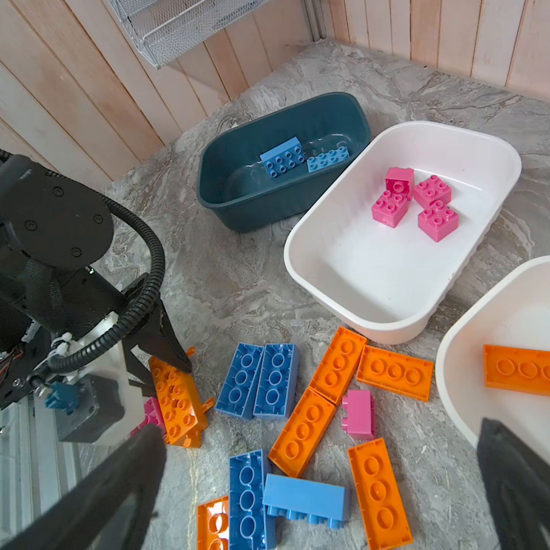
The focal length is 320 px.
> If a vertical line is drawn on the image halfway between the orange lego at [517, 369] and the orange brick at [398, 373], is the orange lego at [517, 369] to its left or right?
right
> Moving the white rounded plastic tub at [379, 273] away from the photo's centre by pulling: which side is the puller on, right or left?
right
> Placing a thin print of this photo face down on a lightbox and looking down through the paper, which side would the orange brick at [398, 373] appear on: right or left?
left
